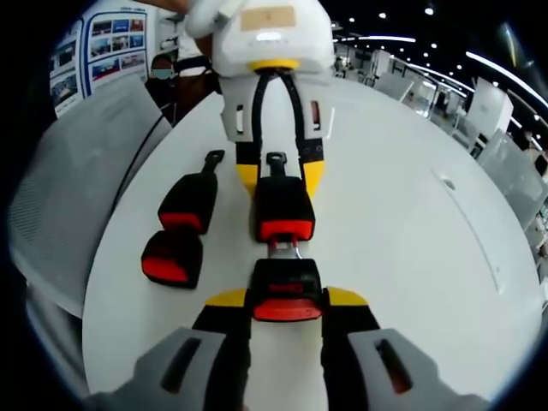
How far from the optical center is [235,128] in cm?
14.8

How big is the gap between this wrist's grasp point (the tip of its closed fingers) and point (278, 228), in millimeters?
52

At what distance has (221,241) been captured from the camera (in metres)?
0.164

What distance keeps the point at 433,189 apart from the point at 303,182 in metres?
0.263

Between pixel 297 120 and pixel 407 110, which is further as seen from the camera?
pixel 407 110

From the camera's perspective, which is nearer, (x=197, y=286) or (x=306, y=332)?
(x=306, y=332)

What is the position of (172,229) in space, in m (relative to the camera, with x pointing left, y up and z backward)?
(0.099, -0.020, -0.146)

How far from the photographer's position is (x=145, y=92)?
26.7 centimetres

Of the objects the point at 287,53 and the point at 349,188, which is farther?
the point at 349,188

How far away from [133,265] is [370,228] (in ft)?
0.853

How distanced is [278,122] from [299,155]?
24.2 centimetres

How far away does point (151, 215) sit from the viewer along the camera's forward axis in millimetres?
180

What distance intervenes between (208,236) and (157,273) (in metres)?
0.065

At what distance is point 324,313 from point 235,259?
0.299 feet

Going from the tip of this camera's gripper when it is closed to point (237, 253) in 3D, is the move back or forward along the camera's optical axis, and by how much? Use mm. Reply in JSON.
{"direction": "forward", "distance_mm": 32}

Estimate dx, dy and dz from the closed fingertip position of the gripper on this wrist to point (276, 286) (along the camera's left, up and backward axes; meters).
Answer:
(0.006, 0.012, 0.018)

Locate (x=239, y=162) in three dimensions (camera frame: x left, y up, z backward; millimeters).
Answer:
(39, 44, -167)

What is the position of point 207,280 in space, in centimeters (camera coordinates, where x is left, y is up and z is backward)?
(6.2, -6.2, -13.8)

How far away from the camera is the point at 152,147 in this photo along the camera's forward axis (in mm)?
303

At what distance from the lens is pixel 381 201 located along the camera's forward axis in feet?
0.685

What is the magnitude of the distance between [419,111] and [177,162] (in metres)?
5.594

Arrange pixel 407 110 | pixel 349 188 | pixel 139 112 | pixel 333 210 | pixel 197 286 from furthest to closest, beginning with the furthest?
pixel 407 110, pixel 139 112, pixel 349 188, pixel 333 210, pixel 197 286

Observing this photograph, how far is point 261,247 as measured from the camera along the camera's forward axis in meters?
0.163

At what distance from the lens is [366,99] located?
0.662 metres

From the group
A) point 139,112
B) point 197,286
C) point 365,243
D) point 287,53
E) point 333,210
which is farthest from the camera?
point 139,112

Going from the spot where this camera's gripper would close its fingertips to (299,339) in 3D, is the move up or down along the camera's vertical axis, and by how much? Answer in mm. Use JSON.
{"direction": "down", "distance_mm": 37}

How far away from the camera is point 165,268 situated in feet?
0.379
